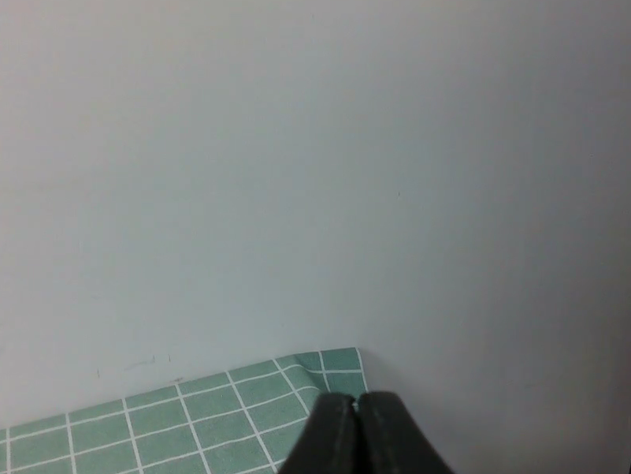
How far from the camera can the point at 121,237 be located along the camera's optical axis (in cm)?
57.4

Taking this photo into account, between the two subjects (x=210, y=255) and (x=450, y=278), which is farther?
(x=450, y=278)

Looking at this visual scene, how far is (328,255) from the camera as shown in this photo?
65.0 cm

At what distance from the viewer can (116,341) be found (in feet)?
1.987

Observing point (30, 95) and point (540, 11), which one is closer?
point (30, 95)

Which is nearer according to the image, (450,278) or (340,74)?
(340,74)

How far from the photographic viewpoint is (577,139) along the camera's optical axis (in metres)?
0.706

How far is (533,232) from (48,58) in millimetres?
480

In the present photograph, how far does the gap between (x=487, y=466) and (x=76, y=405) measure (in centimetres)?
48.4

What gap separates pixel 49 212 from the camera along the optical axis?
0.546 metres

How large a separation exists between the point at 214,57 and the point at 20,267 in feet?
0.716

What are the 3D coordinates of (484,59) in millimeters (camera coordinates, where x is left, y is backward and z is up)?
(-150, -636, 157)

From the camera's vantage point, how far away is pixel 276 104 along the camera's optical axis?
58.1 centimetres

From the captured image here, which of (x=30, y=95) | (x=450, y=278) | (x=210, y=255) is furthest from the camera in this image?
(x=450, y=278)

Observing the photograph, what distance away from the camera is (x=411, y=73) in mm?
615

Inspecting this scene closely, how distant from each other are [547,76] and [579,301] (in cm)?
26.4

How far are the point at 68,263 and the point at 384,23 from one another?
12.52 inches

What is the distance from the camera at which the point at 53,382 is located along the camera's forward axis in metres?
0.600

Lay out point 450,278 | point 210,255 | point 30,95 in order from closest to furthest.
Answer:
point 30,95 → point 210,255 → point 450,278

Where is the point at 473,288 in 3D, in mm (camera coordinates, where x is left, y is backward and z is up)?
(-161, -727, -53)

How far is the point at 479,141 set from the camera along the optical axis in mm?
665

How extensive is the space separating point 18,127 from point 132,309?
172mm

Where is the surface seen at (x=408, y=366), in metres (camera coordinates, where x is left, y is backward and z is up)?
(-0.096, -0.735, -0.134)
